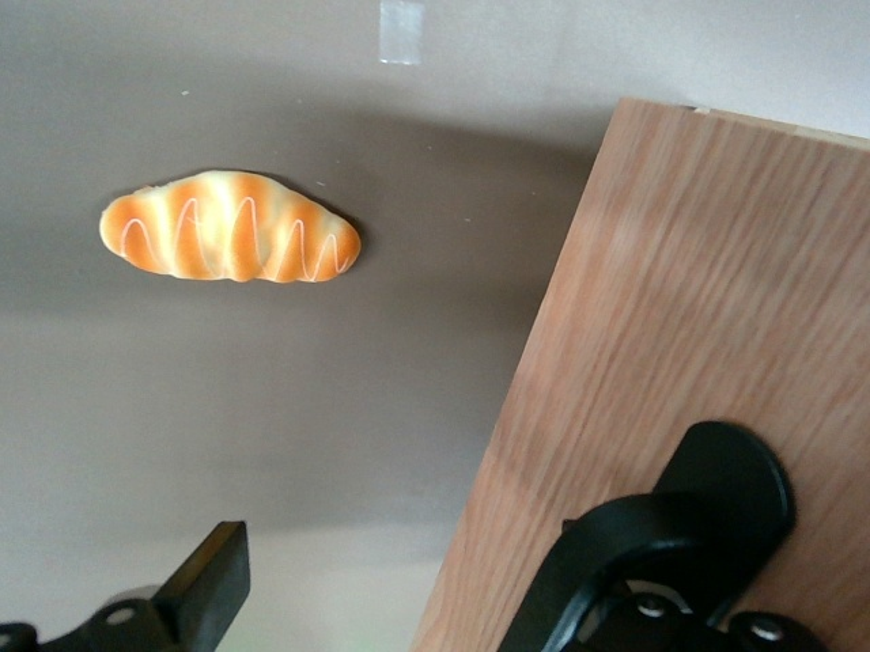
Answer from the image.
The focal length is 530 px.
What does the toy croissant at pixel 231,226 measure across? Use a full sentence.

For the toy croissant at pixel 231,226, the width is 5.8 centimeters.

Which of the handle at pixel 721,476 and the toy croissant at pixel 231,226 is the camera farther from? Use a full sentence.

Out of the handle at pixel 721,476 and the toy croissant at pixel 231,226, the one further from the camera is the toy croissant.

